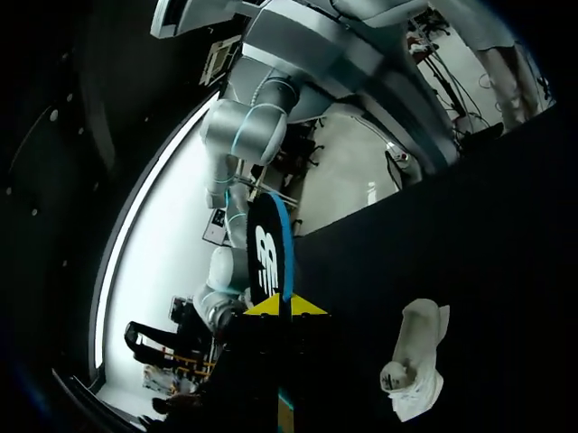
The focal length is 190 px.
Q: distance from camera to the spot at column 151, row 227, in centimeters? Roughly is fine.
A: The spot at column 151, row 227 sits about 254 centimeters away.
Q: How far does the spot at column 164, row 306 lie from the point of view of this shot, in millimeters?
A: Depth: 2275 millimeters.
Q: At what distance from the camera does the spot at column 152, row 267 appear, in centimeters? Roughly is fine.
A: Its depth is about 237 centimeters.
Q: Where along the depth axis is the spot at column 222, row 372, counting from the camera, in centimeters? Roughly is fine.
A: The spot at column 222, row 372 sits about 5 centimeters away.
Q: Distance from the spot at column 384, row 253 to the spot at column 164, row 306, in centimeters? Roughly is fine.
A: It comes to 306 centimeters.
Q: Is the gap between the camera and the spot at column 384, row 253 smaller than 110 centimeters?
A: yes
